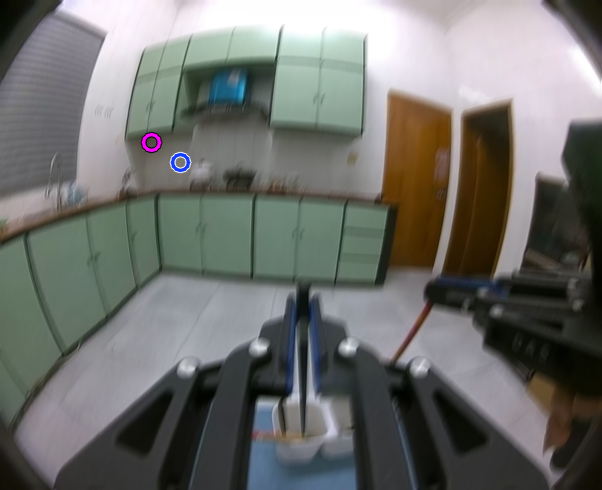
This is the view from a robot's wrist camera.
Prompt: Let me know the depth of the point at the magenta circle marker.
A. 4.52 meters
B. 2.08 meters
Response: B.

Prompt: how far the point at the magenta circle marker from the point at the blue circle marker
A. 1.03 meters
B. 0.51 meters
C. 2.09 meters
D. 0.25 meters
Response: B.

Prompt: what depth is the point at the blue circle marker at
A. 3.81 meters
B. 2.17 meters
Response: B.

